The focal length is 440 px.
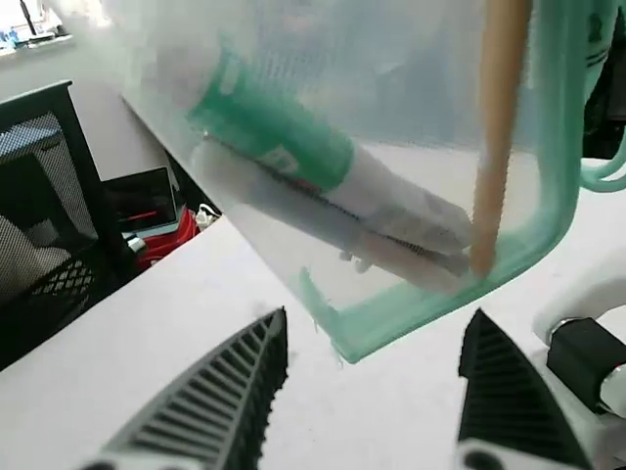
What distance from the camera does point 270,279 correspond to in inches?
21.56

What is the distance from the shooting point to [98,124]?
2.403 meters

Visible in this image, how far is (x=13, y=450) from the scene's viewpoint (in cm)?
41.2

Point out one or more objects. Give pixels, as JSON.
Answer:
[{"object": "pouch", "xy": [391, 117]}, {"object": "green-banded pen", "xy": [279, 127]}, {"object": "wooden pencil", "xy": [500, 127]}]

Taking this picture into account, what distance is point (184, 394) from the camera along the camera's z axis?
0.099 m

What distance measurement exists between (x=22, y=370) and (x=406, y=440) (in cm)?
44.4

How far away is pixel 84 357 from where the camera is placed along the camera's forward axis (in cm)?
50.3

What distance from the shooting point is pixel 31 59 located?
2132 mm

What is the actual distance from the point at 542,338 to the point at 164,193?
140.5 centimetres

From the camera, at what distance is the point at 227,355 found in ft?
0.373

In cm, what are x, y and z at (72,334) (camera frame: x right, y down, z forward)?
(-29.7, 12.3, 54.6)

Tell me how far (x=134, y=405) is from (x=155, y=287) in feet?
0.640

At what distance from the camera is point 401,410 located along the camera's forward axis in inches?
13.96

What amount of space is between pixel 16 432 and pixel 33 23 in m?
2.453

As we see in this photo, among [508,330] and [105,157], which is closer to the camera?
[508,330]

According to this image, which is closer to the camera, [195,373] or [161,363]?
[195,373]

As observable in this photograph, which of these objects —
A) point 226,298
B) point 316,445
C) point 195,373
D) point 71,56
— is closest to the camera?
point 195,373

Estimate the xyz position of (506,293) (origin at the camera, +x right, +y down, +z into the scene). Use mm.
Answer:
(194, 59, 447)
